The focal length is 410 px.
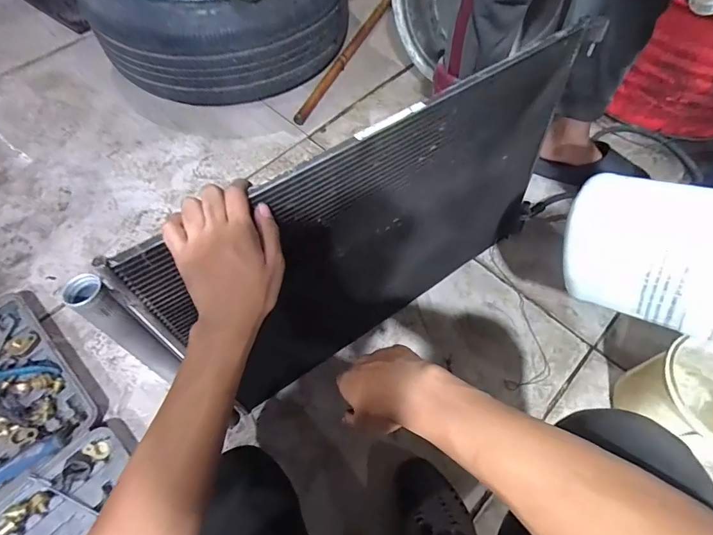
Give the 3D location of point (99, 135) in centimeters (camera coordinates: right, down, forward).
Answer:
(-68.7, -35.2, 110.5)

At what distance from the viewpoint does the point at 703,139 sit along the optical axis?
1.002 meters

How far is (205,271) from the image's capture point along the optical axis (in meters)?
0.373

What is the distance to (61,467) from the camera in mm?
661

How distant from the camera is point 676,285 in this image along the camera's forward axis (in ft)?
1.508

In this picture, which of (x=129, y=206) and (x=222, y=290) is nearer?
(x=222, y=290)

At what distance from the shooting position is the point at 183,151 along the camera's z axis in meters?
1.043

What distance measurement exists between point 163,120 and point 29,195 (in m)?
0.375

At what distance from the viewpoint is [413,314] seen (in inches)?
32.97

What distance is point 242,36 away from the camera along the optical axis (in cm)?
99.8

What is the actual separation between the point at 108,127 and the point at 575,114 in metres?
1.165

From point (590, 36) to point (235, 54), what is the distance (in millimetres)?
793

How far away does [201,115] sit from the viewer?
44.85 inches

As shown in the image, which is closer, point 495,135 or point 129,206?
point 495,135

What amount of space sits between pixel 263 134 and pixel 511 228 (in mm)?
663

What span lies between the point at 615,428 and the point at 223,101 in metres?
1.139

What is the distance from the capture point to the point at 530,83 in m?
0.572

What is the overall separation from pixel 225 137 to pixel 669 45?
1.091 meters

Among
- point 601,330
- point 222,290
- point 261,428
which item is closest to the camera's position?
point 222,290

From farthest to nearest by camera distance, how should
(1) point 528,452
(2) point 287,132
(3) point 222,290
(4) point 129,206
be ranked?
(2) point 287,132 > (4) point 129,206 > (3) point 222,290 > (1) point 528,452

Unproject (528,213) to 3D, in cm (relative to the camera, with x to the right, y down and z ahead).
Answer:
(37.6, -11.7, 90.3)

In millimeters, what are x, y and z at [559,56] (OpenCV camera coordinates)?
(279, -289, 565)

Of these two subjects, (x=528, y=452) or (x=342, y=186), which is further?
(x=342, y=186)
